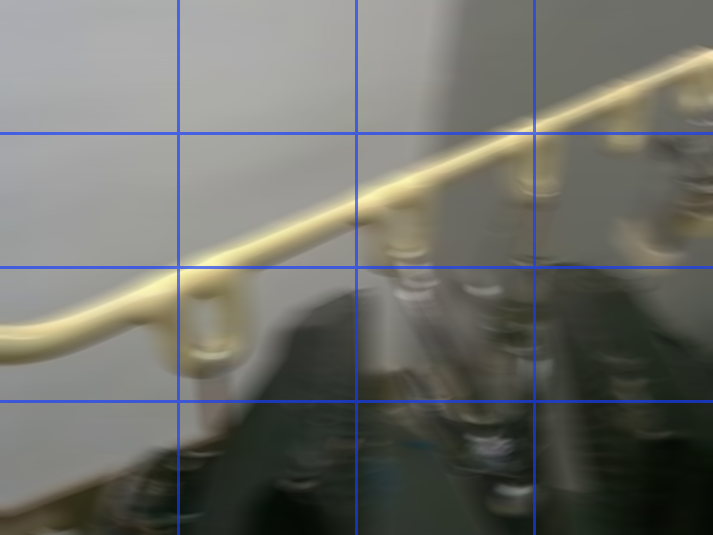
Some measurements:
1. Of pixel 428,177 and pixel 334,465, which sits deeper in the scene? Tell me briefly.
Pixel 428,177 is the farther one.
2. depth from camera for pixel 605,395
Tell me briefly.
Its depth is about 7.1cm.
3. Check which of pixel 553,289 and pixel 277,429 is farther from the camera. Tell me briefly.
It would be pixel 553,289.
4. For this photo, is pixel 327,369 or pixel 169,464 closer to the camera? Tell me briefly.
Pixel 327,369 sits closer.
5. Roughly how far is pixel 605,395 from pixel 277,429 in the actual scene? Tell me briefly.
I'd say 3.6cm.
